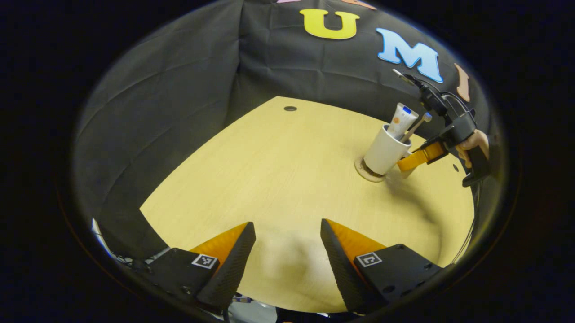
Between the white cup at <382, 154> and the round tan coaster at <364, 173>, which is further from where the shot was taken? The round tan coaster
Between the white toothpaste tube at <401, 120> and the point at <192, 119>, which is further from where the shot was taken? The point at <192, 119>
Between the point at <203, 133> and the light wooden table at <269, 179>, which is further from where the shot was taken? The point at <203, 133>
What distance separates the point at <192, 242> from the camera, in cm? 19.6cm
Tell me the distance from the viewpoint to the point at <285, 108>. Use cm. 61.0cm
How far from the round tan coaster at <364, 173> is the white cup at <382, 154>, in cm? 8.4cm
